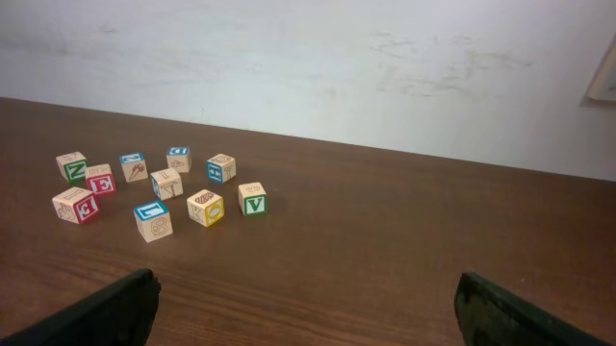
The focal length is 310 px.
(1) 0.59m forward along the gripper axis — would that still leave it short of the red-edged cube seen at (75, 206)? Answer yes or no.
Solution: No
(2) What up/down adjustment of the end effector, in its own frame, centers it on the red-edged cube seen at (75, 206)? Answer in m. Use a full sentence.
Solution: The gripper's vertical error to the red-edged cube seen at (75, 206), expressed in its own frame, is 0.113m down.
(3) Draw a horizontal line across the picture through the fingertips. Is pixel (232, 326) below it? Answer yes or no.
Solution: Yes.
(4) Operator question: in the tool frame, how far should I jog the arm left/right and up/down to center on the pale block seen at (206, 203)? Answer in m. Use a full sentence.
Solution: The alignment correction needed for the pale block seen at (206, 203) in the gripper frame is 0.119m to the left and 0.117m down.
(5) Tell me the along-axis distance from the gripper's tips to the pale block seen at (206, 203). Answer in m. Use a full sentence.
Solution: Measured along the approach axis, the fingertips are short of the pale block seen at (206, 203) by 0.249m.
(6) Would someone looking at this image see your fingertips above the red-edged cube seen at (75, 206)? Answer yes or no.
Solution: No.
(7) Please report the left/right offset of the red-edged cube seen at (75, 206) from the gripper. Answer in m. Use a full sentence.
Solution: Seen from the wrist camera, the red-edged cube seen at (75, 206) is offset from the fingertips by 0.267m to the left.
